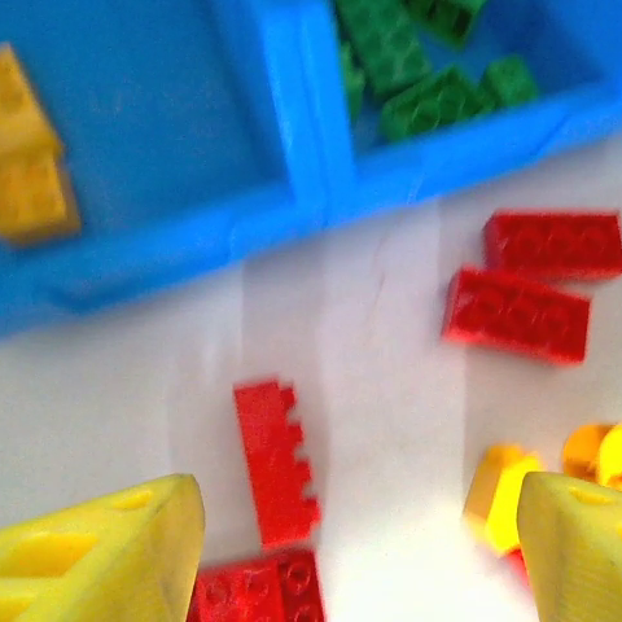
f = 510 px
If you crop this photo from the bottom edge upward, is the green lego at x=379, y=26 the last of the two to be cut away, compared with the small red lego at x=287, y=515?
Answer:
yes
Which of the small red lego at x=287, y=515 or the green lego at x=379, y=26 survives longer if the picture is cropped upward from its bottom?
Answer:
the green lego
